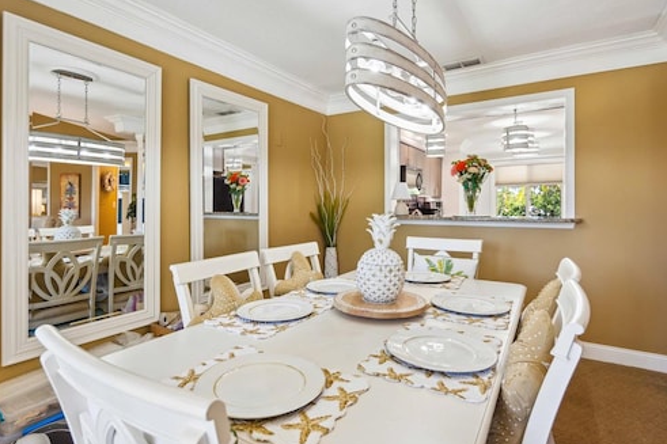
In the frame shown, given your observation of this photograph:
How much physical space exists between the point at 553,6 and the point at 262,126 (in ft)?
6.96

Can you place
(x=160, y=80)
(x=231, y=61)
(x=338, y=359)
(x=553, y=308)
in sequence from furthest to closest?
(x=231, y=61), (x=160, y=80), (x=553, y=308), (x=338, y=359)

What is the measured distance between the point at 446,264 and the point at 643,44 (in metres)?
2.04

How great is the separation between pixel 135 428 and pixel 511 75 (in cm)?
336

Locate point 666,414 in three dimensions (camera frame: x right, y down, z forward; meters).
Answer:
(1.81, 1.04, 2.17)

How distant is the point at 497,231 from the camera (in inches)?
123

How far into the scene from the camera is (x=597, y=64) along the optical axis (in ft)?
8.91

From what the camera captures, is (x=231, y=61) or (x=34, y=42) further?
(x=231, y=61)

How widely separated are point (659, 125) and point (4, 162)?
12.5 ft

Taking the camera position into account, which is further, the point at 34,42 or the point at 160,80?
the point at 160,80

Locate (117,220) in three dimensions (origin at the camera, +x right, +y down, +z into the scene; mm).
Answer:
(-1226, -11, 2055)

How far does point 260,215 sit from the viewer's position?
3054 millimetres

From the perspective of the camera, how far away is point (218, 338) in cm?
126

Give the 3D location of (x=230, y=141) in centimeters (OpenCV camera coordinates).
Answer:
(-79, -61, 274)

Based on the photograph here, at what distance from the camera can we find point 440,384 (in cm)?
94

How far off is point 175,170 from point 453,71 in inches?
93.8

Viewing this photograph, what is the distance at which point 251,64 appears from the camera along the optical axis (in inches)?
111

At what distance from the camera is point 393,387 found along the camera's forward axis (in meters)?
0.94

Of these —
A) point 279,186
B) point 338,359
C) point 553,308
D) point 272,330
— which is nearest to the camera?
point 338,359

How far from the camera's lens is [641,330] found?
8.89 ft

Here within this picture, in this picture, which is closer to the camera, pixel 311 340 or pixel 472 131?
pixel 311 340

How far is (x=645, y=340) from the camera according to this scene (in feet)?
8.87

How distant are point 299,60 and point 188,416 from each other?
2.86 m
